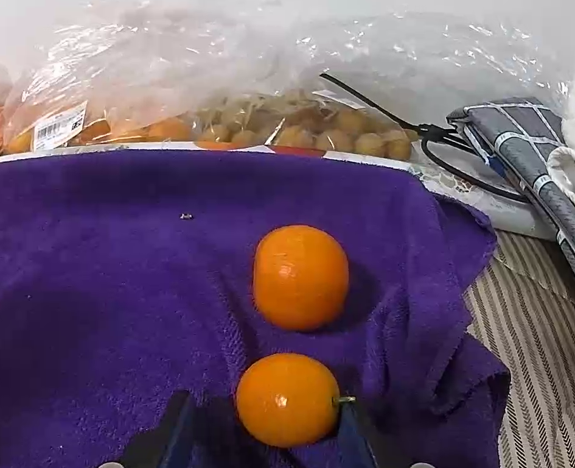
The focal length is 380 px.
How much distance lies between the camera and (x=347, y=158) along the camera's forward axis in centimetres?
21.8

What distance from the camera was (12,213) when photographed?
20.0 cm

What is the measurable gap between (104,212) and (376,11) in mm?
226

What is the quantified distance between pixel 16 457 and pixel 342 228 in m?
0.182

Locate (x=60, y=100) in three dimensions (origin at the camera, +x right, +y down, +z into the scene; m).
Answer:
(-0.184, -0.121, 0.259)

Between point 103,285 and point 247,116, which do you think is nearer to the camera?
point 103,285

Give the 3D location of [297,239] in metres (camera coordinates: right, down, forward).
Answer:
(0.004, 0.002, 0.138)

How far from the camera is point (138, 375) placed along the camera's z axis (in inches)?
5.11

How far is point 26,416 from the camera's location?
0.109 meters

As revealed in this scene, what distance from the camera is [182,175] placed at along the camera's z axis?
0.202 meters

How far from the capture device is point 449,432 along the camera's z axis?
0.095 m

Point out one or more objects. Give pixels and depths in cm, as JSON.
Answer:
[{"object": "larger mandarin", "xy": [300, 277], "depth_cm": 13.1}, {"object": "purple towel", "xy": [89, 329], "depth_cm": 14.5}]

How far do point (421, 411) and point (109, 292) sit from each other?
14.3 cm

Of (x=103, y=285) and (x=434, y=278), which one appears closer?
(x=434, y=278)

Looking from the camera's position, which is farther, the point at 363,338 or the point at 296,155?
the point at 296,155

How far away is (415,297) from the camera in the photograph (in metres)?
0.138

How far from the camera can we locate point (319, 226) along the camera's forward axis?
19.1cm

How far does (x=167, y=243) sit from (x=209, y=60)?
153 mm
